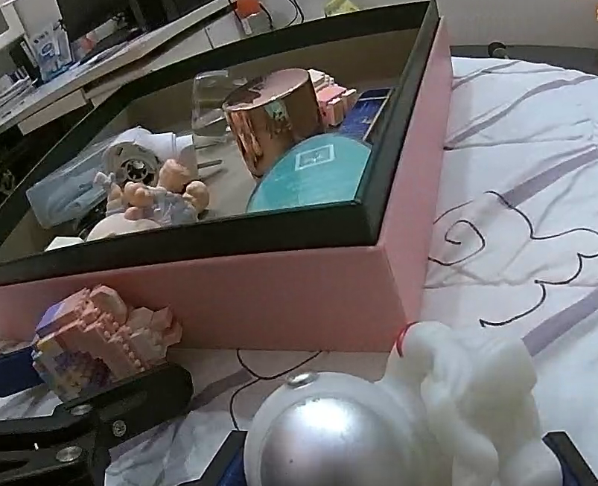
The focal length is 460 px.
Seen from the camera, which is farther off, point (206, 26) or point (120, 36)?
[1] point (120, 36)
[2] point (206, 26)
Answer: 1
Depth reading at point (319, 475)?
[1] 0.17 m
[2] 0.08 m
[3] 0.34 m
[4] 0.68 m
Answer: 2
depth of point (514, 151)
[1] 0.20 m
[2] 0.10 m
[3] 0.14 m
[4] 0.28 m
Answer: 1
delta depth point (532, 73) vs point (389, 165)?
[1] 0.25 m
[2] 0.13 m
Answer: 2
